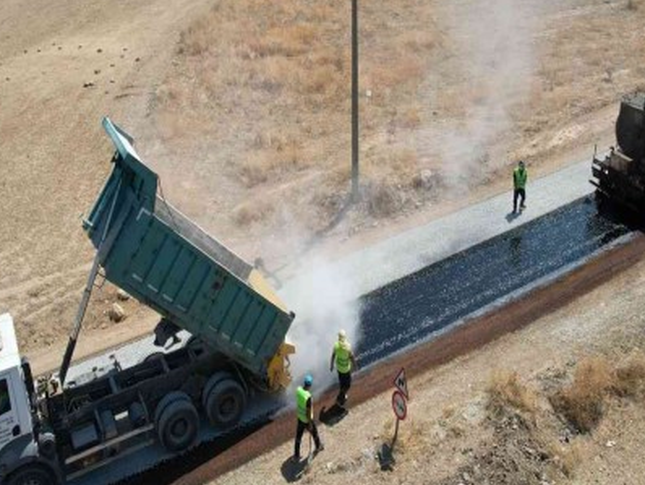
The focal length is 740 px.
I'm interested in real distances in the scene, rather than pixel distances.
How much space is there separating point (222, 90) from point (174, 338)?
55.3 ft

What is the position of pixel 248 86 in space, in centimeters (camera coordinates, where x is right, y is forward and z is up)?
(-292, 2881, 617)

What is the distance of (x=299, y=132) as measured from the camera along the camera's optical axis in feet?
81.4

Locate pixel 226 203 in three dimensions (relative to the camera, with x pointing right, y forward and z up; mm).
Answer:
(-2745, 20941, 1118)

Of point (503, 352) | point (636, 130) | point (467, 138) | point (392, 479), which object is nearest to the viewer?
point (392, 479)

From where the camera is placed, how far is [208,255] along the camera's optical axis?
11925 mm

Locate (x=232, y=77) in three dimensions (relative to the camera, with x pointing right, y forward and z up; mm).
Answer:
(-3667, 29620, 6743)

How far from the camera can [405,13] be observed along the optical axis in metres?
37.9

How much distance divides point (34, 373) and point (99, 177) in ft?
29.3

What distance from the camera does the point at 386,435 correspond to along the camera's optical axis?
12.6 metres

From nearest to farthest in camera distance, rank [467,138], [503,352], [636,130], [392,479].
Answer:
[392,479] < [503,352] < [636,130] < [467,138]

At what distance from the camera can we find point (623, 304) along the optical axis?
50.7ft

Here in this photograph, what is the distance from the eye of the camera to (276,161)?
74.1ft

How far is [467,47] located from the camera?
32396 mm

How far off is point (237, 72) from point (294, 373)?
738 inches

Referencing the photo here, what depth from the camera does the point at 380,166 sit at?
2157 cm

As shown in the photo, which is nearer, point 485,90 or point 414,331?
point 414,331

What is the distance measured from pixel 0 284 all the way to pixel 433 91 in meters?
16.9

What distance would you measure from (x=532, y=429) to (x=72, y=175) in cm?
1620

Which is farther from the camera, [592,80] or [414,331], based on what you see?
[592,80]

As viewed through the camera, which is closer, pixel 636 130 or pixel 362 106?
pixel 636 130

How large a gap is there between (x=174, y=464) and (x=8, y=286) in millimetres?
7699

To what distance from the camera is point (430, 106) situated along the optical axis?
26.3 metres
